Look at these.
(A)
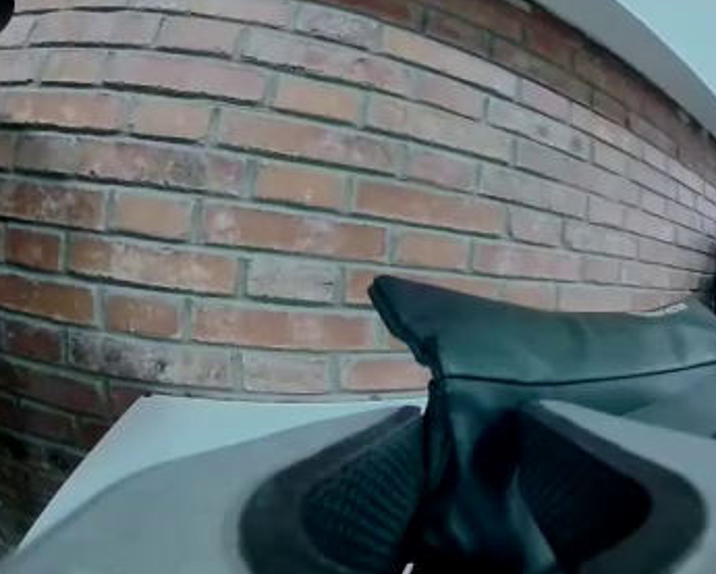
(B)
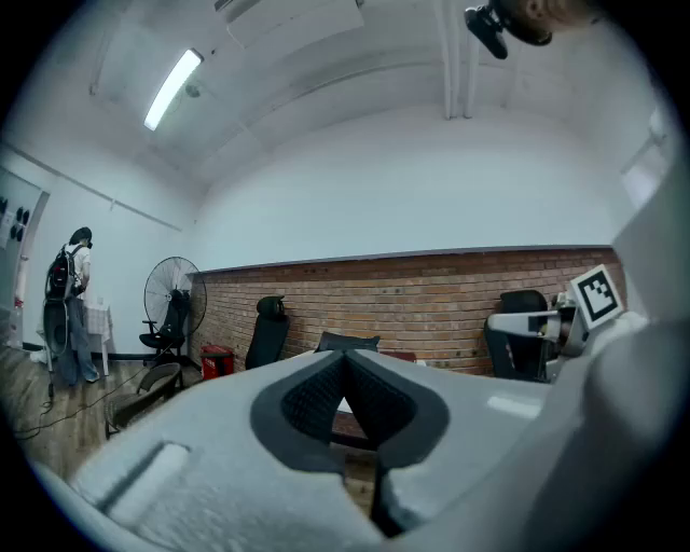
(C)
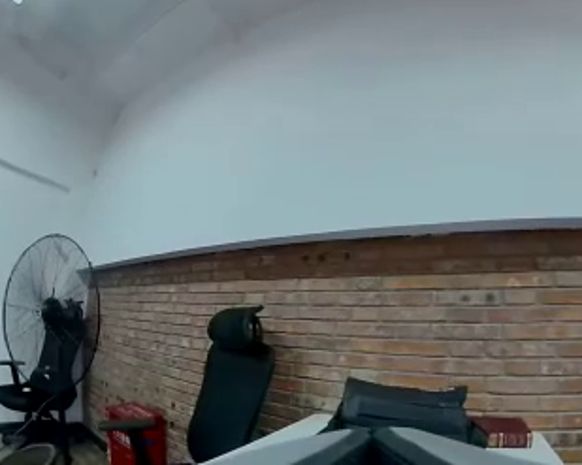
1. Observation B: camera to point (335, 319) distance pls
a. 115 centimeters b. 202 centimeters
a
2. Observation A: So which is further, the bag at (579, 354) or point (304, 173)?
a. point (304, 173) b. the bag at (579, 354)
a
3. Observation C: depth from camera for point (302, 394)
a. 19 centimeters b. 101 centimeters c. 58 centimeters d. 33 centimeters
b
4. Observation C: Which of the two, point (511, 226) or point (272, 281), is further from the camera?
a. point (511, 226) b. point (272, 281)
b
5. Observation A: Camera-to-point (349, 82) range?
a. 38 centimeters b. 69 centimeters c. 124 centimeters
a
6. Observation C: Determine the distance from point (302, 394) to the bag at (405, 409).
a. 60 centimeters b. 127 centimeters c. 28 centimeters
a
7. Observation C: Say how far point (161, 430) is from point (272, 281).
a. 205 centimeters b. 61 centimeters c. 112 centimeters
c
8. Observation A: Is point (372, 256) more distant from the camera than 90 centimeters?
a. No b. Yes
a
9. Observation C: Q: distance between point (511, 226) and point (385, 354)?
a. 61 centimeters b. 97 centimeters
a
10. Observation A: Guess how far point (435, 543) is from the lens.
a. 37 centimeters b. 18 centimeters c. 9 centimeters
c
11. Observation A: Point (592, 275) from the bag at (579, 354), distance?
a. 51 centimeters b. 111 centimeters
a
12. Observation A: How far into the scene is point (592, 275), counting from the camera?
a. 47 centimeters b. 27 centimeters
a
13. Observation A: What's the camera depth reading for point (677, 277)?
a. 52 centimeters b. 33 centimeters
a
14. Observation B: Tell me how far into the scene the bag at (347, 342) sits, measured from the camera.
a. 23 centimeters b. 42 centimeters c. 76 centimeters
c
